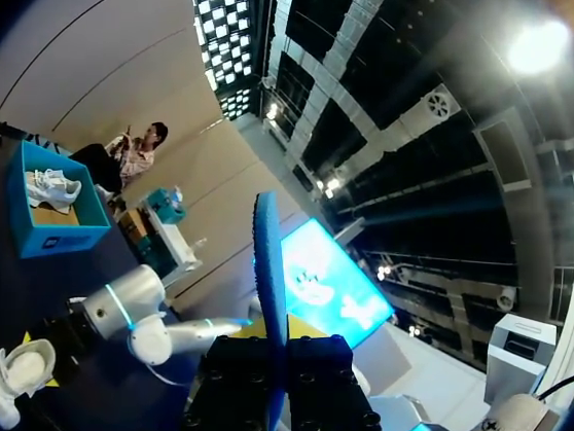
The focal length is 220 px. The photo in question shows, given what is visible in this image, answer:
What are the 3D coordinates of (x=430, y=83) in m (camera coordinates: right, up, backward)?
(2.390, 2.254, -2.550)

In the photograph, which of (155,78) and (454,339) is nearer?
(155,78)

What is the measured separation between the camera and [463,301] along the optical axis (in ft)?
13.591

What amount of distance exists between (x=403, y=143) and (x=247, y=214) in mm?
3534

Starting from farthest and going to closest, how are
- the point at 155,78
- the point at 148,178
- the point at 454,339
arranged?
1. the point at 454,339
2. the point at 148,178
3. the point at 155,78

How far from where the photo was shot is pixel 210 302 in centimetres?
201.9

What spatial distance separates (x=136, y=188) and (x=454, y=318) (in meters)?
8.240

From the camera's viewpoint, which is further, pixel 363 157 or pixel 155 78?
pixel 363 157

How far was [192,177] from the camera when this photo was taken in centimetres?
238.1

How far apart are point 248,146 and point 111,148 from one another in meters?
1.592

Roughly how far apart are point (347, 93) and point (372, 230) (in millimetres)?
4100

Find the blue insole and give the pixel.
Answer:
(266,262)

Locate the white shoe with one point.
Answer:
(4, 383)

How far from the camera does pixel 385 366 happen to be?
6.097 ft

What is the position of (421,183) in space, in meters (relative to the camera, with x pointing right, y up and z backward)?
(2.903, 0.738, -4.050)

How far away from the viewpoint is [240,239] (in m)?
2.225

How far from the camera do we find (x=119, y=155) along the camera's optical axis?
1.498 m

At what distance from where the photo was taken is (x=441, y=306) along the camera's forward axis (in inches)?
198.49

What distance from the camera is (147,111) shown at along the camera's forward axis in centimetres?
179.0
